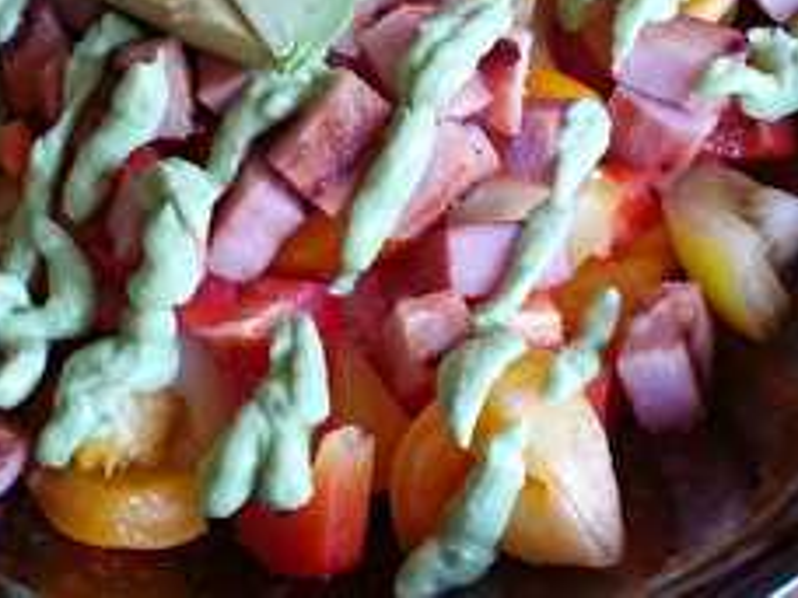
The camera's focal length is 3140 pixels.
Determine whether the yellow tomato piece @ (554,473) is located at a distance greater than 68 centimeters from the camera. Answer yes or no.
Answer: no
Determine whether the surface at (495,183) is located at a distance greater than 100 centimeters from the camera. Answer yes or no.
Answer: no
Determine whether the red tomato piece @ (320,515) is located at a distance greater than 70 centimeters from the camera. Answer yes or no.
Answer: no
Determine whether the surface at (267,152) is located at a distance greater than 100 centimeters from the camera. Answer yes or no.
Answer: no
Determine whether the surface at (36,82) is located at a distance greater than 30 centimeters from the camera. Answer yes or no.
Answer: yes
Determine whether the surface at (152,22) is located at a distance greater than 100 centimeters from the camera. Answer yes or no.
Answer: no
